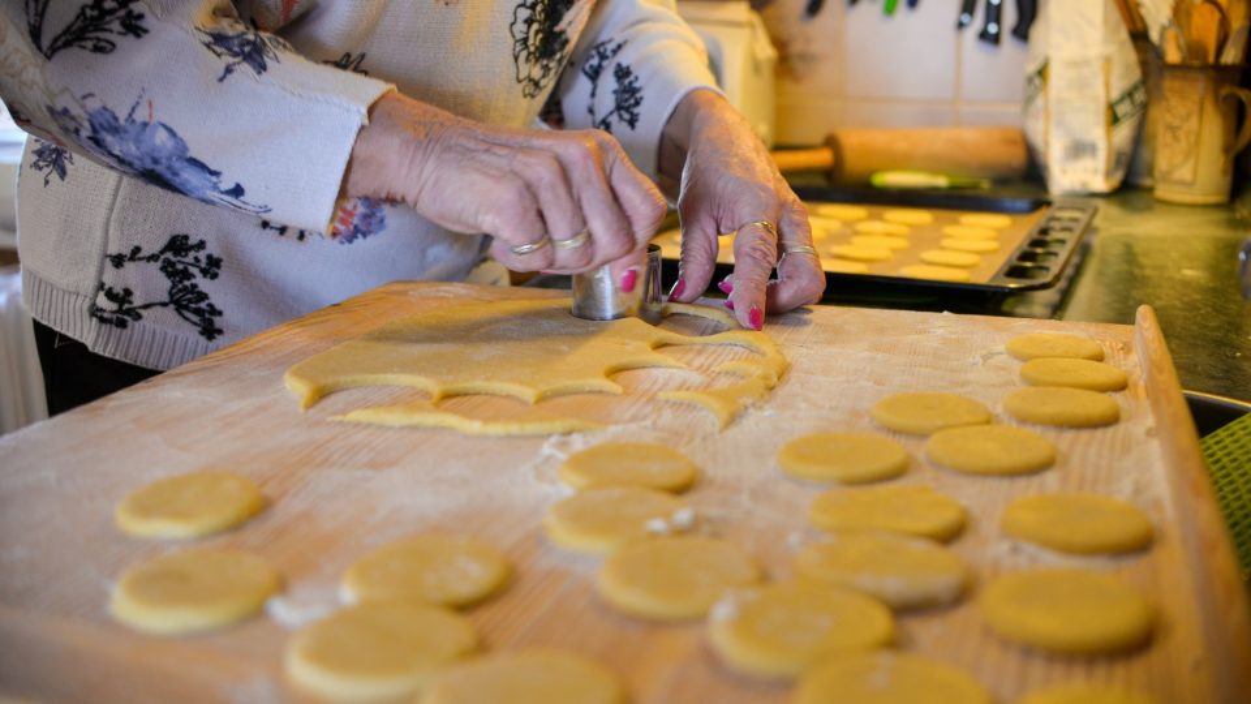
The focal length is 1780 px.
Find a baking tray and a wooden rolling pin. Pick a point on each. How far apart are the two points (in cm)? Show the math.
Baking tray: at (993, 273), depth ≈ 130.0 cm
Wooden rolling pin: at (914, 153), depth ≈ 168.2 cm
Offset in the image plane ≈ 13.0 cm
Depth offset = 168.2 - 130.0 = 38.2 cm
Straight-line distance = √(offset in the image plane² + depth offset²) = √(13.0² + 38.2²) = 40.4 cm
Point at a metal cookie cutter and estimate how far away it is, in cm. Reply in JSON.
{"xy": [615, 299], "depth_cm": 107.5}
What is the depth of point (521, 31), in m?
1.133
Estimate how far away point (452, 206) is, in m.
0.953
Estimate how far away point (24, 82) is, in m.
0.923
